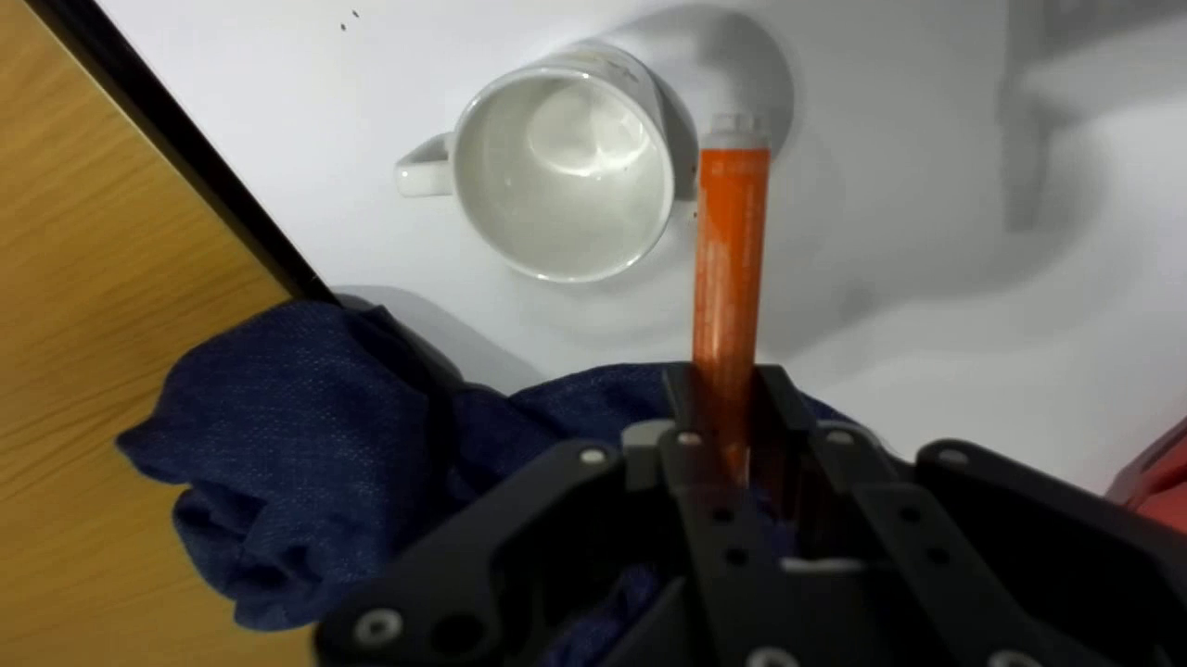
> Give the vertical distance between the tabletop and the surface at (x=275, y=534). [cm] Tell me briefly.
The surface at (x=275, y=534) is 10.1 centimetres above the tabletop.
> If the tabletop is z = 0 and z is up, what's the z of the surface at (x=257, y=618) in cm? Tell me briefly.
Measured up from the tabletop, the surface at (x=257, y=618) is at 7.6 centimetres.
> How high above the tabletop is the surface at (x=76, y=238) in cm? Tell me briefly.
Relative to the tabletop, the height of the surface at (x=76, y=238) is 0.0 centimetres.
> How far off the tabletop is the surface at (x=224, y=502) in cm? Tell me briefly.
The surface at (x=224, y=502) is 8.8 centimetres above the tabletop.
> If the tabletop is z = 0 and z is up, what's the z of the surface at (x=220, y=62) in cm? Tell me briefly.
Measured up from the tabletop, the surface at (x=220, y=62) is at 0.0 centimetres.
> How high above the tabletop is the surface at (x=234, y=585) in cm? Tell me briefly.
The surface at (x=234, y=585) is 6.8 centimetres above the tabletop.
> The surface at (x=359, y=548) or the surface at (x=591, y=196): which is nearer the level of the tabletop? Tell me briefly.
The one that's lower is the surface at (x=591, y=196).
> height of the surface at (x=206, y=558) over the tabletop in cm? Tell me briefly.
Measured up from the tabletop, the surface at (x=206, y=558) is at 5.3 centimetres.
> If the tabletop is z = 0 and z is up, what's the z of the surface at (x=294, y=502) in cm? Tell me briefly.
Measured up from the tabletop, the surface at (x=294, y=502) is at 11.1 centimetres.
